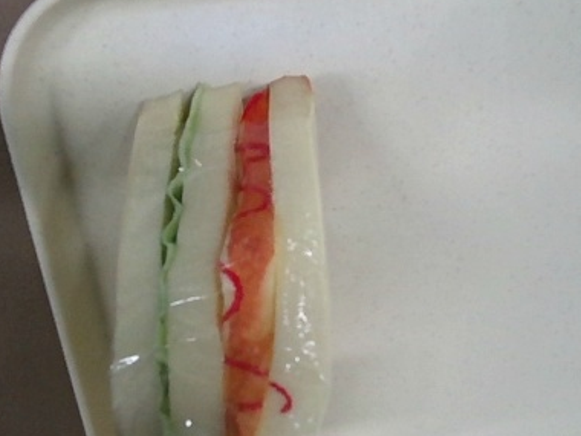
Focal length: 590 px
[INFO] the sandwich located at (219,332) camera range: 12 cm
[INFO] farther item, the point at (574,432) vs the point at (486,97): The point at (574,432)
[INFO] the sandwich located at (219,332)–the point at (486,97) distance: 11 cm
[INFO] camera-to-point at (146,71) distance: 17 cm
[INFO] farther object (the point at (220,147) | the point at (378,300)): The point at (378,300)
[INFO] the point at (308,237)–the point at (574,432) distance: 16 cm
[INFO] range to the point at (418,329): 20 cm
[INFO] the point at (308,237) range from camera: 13 cm
